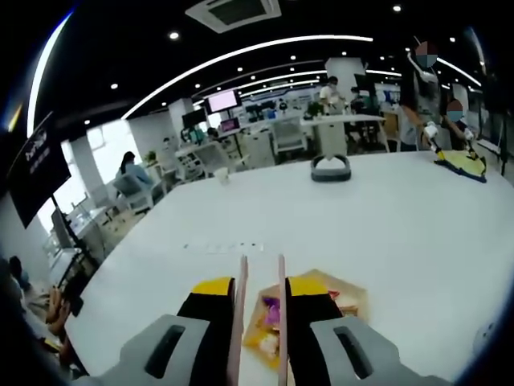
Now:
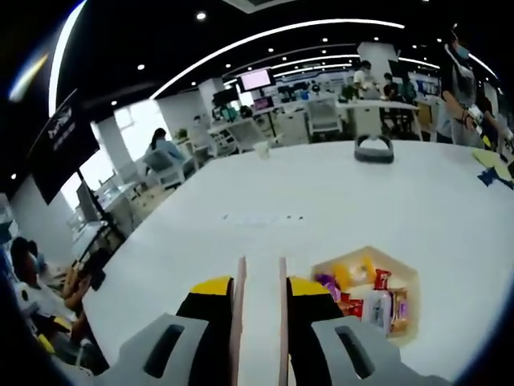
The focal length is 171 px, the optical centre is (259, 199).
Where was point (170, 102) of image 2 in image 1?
[141, 123]
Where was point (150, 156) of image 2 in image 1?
[120, 180]
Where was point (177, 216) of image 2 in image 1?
[145, 244]
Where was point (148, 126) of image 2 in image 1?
[120, 147]
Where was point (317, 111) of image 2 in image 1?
[282, 130]
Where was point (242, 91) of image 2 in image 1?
[209, 113]
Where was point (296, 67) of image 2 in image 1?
[264, 86]
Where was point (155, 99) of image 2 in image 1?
[126, 119]
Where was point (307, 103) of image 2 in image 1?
[273, 122]
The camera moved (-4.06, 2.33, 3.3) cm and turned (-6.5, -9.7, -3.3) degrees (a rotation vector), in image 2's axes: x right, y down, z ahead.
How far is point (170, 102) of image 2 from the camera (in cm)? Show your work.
Same point in image 1: (141, 123)
Lens distortion: too large to triangulate
Estimated depth ≈ 455.8 cm
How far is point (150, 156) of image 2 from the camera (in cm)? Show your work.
Same point in image 1: (120, 180)
Lens distortion: too large to triangulate
Estimated depth ≈ 169.3 cm
